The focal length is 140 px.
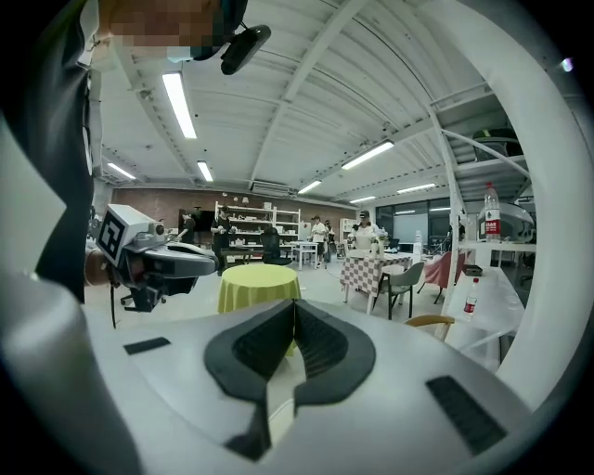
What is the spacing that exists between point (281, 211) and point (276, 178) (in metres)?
1.21

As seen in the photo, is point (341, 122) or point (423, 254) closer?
point (341, 122)

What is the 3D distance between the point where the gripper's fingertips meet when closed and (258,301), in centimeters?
83.8

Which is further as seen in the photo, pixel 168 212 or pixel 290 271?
pixel 168 212

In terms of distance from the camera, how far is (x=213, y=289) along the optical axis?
217.7 centimetres

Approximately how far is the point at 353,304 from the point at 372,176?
3667mm

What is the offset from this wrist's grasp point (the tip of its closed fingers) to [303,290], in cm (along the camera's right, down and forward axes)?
(12.2, 104.5, 236.6)

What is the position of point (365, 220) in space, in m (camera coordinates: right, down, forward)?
(1.112, -0.188, 2.169)

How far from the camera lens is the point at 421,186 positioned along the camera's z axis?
3114 mm

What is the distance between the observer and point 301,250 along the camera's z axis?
392.8cm

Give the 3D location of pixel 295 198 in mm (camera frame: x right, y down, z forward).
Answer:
(-81, -1233, 5167)

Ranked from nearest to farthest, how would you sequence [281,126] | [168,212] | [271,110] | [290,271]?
1. [290,271]
2. [271,110]
3. [281,126]
4. [168,212]

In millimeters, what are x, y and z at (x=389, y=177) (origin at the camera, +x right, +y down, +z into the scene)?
(2819, -1666, 3700)

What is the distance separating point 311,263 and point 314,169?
3.08 metres

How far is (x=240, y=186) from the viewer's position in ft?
15.26

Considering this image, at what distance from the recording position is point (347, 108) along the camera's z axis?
5.240 feet

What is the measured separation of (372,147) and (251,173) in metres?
3.29

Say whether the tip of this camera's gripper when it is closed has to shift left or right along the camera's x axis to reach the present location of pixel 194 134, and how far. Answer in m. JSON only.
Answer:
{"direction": "left", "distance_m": 1.520}

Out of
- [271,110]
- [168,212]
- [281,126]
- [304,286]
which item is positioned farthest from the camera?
[168,212]

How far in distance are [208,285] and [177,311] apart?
1.02 m

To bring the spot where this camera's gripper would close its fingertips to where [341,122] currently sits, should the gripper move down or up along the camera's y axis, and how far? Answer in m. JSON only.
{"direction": "up", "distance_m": 1.864}

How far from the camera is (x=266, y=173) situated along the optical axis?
157.53 inches

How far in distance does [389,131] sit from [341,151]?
110.0 centimetres

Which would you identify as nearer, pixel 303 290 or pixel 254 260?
pixel 303 290

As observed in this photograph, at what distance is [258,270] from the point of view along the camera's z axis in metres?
1.20

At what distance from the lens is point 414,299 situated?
6.031 ft

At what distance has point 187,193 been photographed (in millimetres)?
4066
